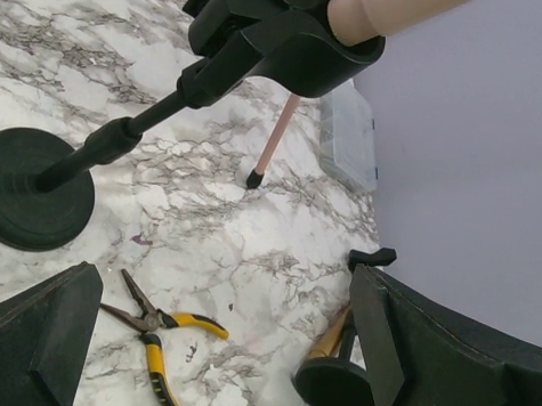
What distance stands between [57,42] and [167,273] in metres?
0.262

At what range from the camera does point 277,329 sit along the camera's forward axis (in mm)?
601

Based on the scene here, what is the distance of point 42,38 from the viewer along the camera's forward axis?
0.430 meters

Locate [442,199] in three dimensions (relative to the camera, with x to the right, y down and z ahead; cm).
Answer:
(33.6, -0.7, 90.0)

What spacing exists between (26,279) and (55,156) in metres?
0.112

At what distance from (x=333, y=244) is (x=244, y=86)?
0.304 m

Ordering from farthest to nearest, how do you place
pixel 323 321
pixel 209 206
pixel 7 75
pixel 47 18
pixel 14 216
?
pixel 323 321 → pixel 209 206 → pixel 47 18 → pixel 7 75 → pixel 14 216

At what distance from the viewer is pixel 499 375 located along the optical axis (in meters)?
0.068

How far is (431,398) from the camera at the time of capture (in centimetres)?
9.2

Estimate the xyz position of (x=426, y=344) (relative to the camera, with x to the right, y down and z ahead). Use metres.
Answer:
(0.033, 0.030, 0.095)

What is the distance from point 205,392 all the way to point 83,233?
218 mm

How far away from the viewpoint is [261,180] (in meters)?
0.623

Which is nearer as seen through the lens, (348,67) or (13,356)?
(13,356)

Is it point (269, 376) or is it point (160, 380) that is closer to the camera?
point (160, 380)

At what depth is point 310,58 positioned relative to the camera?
0.720 ft

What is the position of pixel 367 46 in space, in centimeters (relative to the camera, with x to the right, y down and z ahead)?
(4.6, -7.5, 22.0)

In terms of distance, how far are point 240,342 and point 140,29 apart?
15.76 inches

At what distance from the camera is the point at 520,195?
2.674 ft

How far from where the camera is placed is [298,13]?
0.665 ft

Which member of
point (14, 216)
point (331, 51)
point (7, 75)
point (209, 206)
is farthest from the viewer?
point (209, 206)

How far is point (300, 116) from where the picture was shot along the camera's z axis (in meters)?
0.801

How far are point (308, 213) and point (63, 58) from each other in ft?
1.424
